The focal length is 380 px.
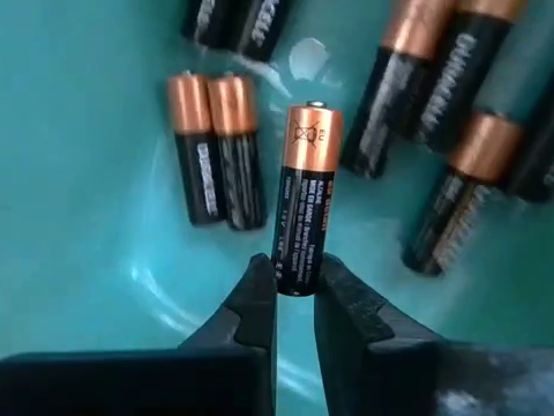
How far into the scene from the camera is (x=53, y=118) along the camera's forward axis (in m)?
0.095

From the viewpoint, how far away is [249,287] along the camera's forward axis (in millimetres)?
83

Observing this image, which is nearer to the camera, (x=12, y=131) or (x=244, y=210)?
(x=12, y=131)

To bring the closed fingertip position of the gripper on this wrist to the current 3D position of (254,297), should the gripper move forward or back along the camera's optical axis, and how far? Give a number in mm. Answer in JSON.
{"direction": "back", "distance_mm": 32}

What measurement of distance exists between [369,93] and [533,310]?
0.083 meters

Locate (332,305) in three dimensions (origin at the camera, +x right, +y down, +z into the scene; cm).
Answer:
(1.1, 1.9, 7.4)

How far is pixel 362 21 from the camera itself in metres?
0.105

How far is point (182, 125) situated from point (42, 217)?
5.0cm

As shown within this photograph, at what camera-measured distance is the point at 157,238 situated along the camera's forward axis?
14.8 cm

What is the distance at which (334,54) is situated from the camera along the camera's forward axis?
4.35 inches

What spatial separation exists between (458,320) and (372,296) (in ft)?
0.227

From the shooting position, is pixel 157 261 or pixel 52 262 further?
pixel 157 261

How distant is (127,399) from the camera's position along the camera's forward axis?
3.5 centimetres

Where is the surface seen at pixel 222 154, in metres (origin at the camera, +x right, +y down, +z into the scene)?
(-0.018, -0.018, 0.122)

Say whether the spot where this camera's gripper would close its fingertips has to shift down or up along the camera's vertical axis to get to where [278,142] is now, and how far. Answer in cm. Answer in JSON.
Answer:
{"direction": "up", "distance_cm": 4.0}

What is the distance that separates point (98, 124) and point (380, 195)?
3.56 inches

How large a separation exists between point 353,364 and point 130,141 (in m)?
0.101

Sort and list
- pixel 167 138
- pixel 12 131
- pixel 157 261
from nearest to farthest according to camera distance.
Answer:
pixel 12 131
pixel 167 138
pixel 157 261

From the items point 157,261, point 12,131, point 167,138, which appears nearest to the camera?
point 12,131

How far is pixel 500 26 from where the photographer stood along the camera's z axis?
9.0 centimetres

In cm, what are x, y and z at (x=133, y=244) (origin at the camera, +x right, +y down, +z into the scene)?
(-5.7, 1.4, 14.6)

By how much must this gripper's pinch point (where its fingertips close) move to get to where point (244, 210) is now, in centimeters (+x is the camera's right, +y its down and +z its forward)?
(-1.6, -1.7, 1.6)

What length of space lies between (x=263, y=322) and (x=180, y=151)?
0.075 metres

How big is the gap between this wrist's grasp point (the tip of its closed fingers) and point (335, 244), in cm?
2.7

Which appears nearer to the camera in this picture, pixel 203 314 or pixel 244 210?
pixel 244 210

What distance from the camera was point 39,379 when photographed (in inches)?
1.34

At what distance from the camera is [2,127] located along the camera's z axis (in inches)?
3.28
